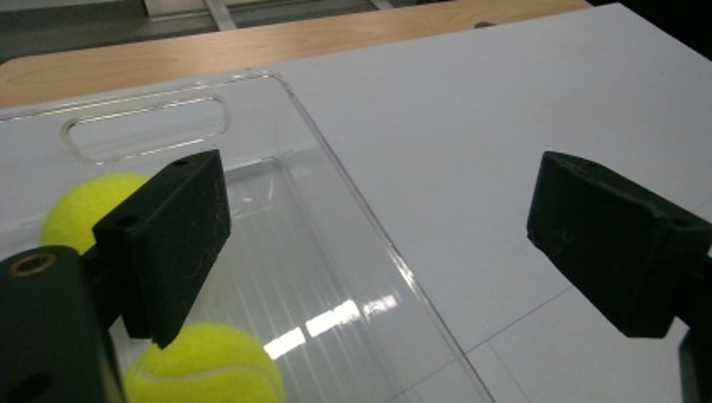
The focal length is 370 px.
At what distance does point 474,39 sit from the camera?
0.442 m

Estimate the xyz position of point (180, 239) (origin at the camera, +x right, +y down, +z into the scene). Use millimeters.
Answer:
(-36, 8, 75)

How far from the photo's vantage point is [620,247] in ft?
0.229

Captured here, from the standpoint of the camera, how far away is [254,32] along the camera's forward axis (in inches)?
16.42

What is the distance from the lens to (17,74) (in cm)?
32.6

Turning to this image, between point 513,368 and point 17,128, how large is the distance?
0.977ft

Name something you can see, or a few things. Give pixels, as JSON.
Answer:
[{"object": "clear tray", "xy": [336, 252]}]

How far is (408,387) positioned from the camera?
0.199m

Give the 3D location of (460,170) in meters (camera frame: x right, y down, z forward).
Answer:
(0.088, -0.026, 0.306)

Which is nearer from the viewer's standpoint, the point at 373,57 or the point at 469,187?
the point at 469,187

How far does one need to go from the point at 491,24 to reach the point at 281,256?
18.45 inches

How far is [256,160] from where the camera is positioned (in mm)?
277

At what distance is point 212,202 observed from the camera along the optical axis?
88 mm

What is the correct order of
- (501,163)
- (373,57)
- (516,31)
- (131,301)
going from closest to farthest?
(131,301)
(501,163)
(373,57)
(516,31)

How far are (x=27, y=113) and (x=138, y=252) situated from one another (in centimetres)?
17.8

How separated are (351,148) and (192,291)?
0.234 m

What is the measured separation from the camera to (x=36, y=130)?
18.7cm

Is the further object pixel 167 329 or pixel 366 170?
pixel 366 170
